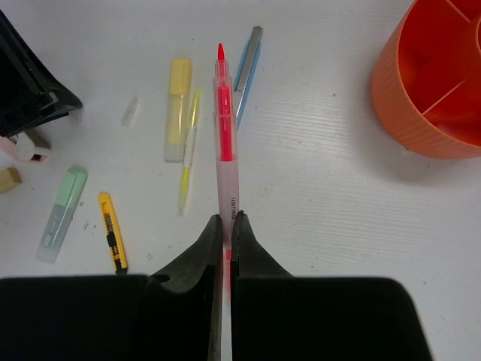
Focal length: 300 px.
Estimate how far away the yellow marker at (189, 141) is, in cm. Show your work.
Real size ≈ 14.6 cm
Opposite edges: (180, 214), (197, 89)
Size in pixels = √((197 − 180)² + (214 − 89)²) = 126 px
Distance = focal length × real size ÷ size in pixels = 300 × 14.6 ÷ 126 = 34.8 cm
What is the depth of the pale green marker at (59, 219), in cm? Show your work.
Real size ≈ 12.2 cm
Opposite edges: (44, 261), (79, 167)
Size in pixels = √((79 − 44)² + (261 − 167)²) = 100 px
Distance = focal length × real size ÷ size in pixels = 300 × 12.2 ÷ 100 = 36.6 cm
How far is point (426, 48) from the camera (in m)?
0.262
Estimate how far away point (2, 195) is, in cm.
37.4
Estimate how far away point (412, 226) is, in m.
0.311
